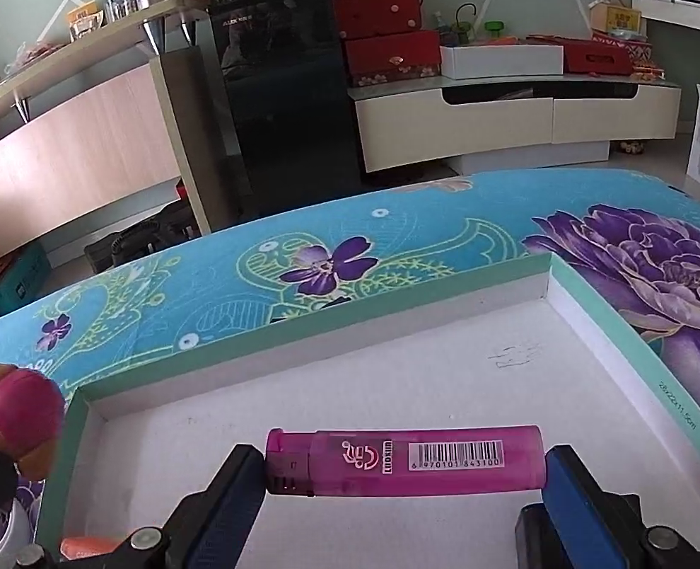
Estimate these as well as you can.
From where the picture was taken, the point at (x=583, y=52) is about 4.0 ft away.
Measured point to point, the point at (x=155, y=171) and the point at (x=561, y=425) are 4.7 ft apart.
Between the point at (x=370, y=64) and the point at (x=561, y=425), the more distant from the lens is the point at (x=370, y=64).
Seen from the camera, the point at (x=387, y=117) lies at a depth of 3.9 ft.
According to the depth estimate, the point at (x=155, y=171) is 4.3 ft from the camera.
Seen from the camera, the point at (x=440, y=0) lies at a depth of 4.3 ft.
